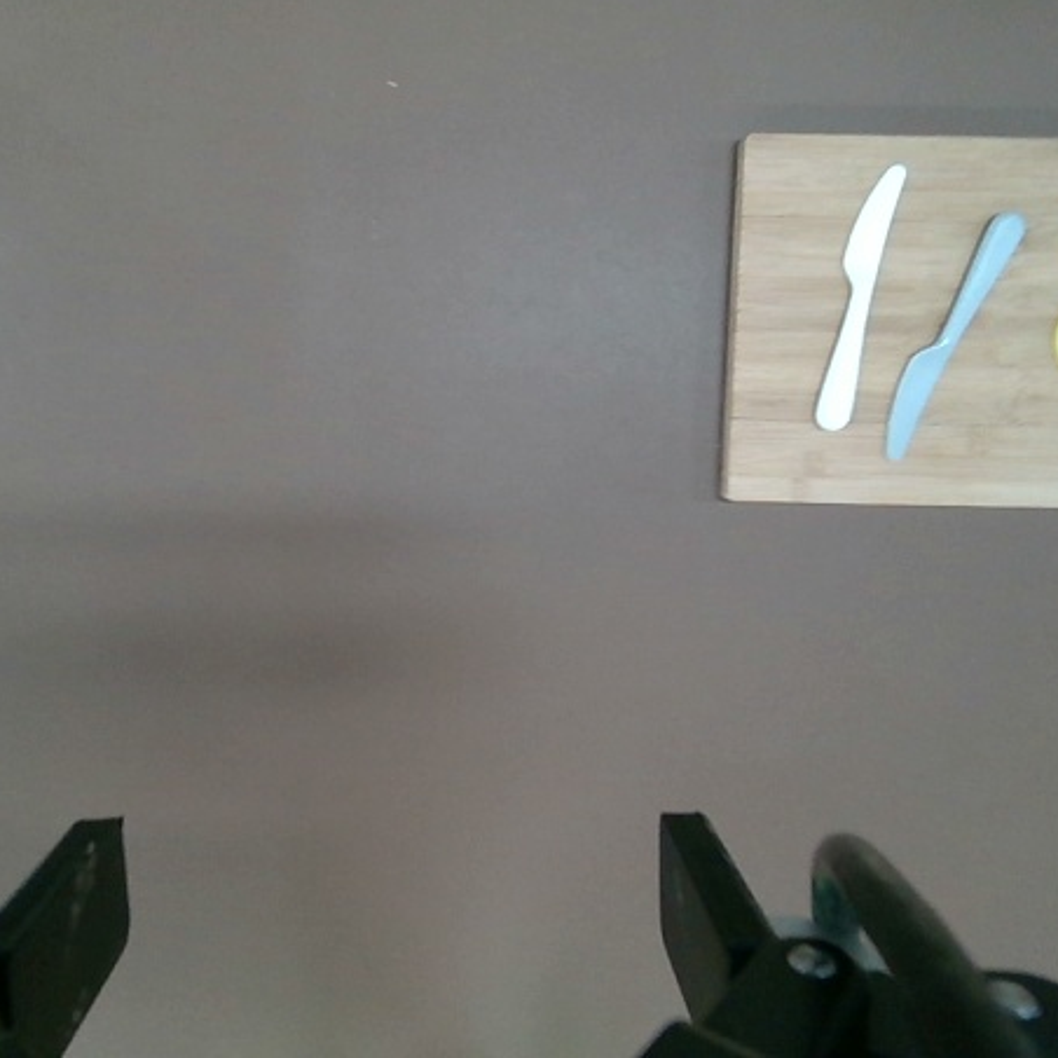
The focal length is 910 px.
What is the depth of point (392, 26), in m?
0.588
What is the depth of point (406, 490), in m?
0.626
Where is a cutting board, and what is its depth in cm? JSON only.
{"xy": [1017, 436], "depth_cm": 60.5}
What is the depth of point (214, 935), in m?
0.669
